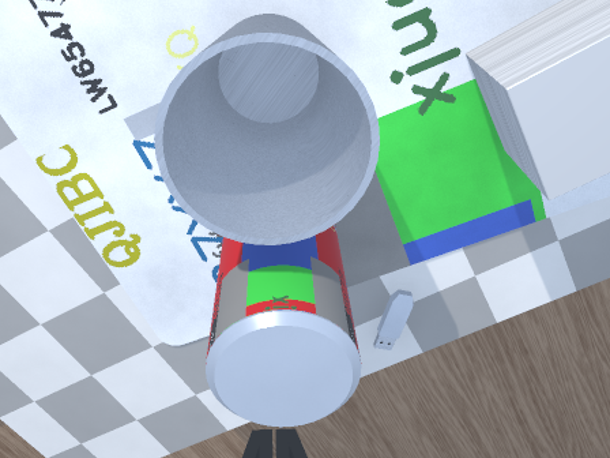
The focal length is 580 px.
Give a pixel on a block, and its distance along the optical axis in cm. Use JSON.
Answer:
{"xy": [580, 89], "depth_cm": 24.8}

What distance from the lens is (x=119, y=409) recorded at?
418 millimetres

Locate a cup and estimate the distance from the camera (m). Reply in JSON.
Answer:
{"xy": [267, 134], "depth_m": 0.298}

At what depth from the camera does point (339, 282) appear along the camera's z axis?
26.8cm

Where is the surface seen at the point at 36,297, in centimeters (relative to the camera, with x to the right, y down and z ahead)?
(-17.3, 4.4, 36.4)

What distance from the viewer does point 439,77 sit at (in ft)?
0.999

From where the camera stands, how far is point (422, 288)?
0.374m

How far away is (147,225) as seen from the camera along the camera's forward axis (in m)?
0.339

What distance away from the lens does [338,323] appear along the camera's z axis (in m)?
0.235

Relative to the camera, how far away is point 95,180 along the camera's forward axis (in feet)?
1.061

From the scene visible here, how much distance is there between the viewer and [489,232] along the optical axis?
35.3cm

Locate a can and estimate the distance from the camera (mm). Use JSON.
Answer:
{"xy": [282, 331], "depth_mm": 228}

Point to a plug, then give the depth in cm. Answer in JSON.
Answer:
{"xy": [394, 319], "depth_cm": 37.6}
